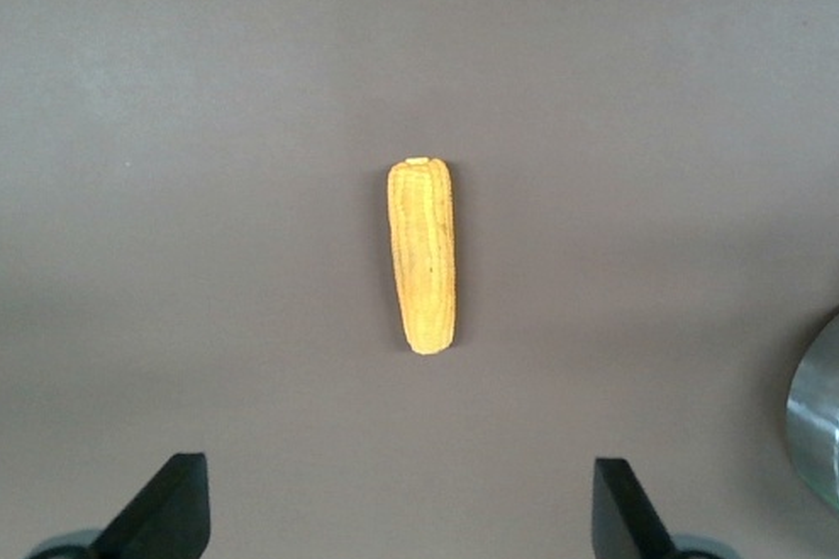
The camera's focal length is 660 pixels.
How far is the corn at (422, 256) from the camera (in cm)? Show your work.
Physical span ≈ 15.6 cm
Endpoints: (417, 158), (428, 354)
Span in the image = √((428 − 417)² + (354 − 158)²) = 196 px
Distance = focal length × physical span ÷ span in the image = 660 × 15.6 ÷ 196 = 52.5 cm
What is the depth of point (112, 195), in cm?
54.0
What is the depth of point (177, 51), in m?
0.521
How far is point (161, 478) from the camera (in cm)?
13.5
